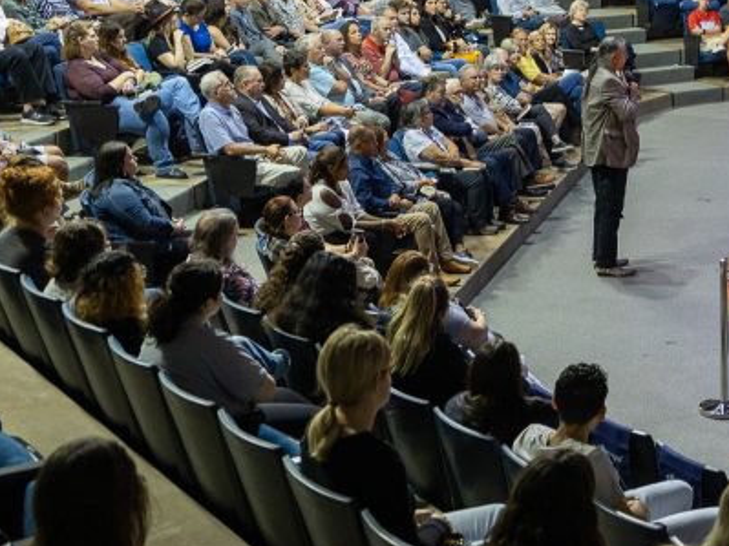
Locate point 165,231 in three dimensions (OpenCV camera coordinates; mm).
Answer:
(-827, -177, 6788)

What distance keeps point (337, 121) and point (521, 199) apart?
139 cm

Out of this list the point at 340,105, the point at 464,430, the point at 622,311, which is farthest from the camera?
the point at 340,105

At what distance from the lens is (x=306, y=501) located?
3828 mm

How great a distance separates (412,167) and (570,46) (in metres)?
5.05

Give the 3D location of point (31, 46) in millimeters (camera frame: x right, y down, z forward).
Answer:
(-1958, -1352, 9714)

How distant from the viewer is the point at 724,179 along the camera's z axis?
11.3m

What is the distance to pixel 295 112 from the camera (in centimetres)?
962

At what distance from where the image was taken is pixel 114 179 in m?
6.83

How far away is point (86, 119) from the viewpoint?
9184 millimetres

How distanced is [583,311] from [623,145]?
107 cm

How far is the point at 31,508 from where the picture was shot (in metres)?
3.01

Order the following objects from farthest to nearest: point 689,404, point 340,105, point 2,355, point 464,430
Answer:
point 340,105 > point 689,404 > point 2,355 > point 464,430

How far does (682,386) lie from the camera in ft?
23.2

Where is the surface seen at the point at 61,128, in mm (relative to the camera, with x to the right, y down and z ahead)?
(-1752, -845, 9512)

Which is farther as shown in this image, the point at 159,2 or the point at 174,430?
the point at 159,2

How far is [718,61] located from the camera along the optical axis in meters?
15.4

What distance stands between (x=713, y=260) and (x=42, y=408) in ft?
16.7

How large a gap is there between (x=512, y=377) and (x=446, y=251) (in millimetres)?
3749

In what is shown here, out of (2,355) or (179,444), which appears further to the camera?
(2,355)

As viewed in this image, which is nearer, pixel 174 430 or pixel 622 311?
pixel 174 430

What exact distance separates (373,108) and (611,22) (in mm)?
6020

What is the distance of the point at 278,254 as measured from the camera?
6102 mm
